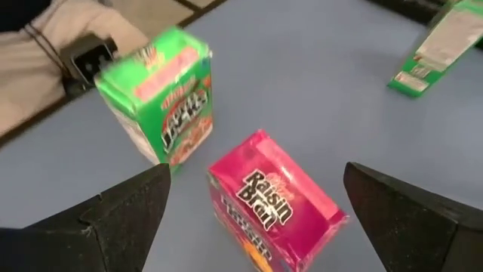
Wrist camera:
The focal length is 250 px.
Operator: In end-effector terms, how much left/right and up/down until the tool tip points at the pink Raisin Bran box at (282, 218) in inches?
Robot: 0 to the right and 1 down
Operator: The green cereal box at (155, 85) sits on which side of the fingers, left or right?
Robot: left
Operator: How far forward, along the gripper's axis, is the green cereal box at (155, 85) from the tips of the jaws in inches? Leave out the unit.
Robot: 3
